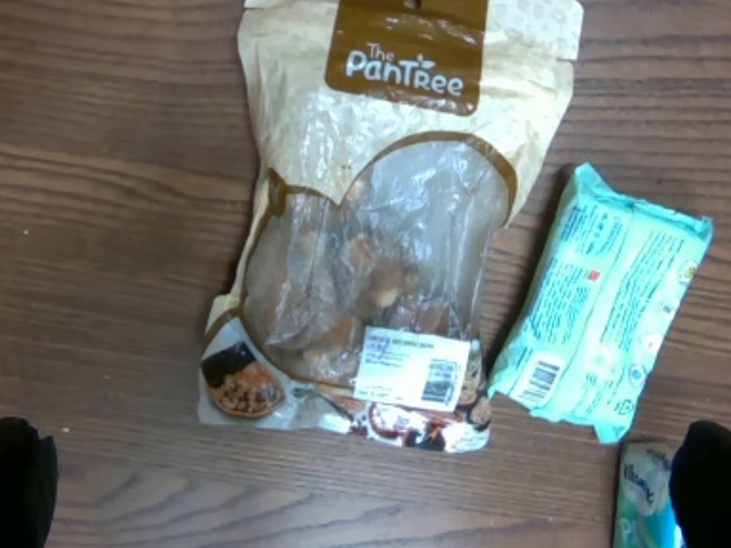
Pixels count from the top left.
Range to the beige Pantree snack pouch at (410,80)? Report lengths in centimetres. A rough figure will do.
28 cm.
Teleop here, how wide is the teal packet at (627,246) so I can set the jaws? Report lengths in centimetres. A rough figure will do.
7 cm.
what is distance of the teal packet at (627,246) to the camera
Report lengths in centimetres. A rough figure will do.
29 cm.
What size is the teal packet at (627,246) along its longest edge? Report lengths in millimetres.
117 mm.
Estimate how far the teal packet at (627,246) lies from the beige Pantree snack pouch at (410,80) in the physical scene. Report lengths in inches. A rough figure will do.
5 in.
